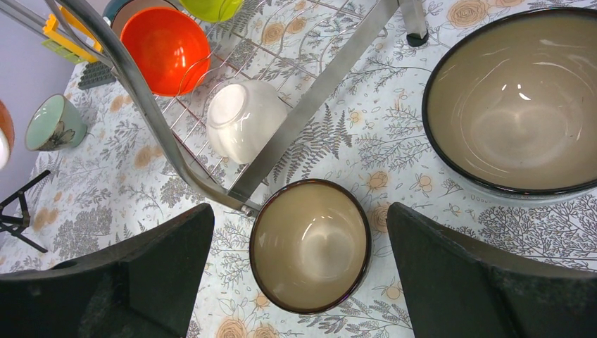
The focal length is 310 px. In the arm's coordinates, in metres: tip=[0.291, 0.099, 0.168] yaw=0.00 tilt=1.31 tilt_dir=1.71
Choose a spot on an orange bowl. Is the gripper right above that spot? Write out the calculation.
Orange bowl: pixel (162, 36)
Going straight down, the gripper lands at: (369, 247)
Offset right in the picture ≈ -0.239 m
Offset up in the picture ≈ 0.287 m
Picture right, in the arm's axes = (cos(yaw), sin(yaw)) = (cos(0.00), sin(0.00)) = (1.000, 0.000)
Picture up, in the arm's axes = (-sin(yaw), cos(yaw)) = (0.000, 1.000)
Move = offset right · picture right + offset up · picture up = -0.239 · (1.000, 0.000) + 0.287 · (0.000, 1.000) = (-0.239, 0.287) m
New position = tip + move = (0.291, 0.099) + (-0.239, 0.287) = (0.052, 0.386) m
Distance to move = √((-0.239)² + 0.287²) = 0.373 m
Lined up (within 0.02 m)? 0.373 ≥ 0.02, so no
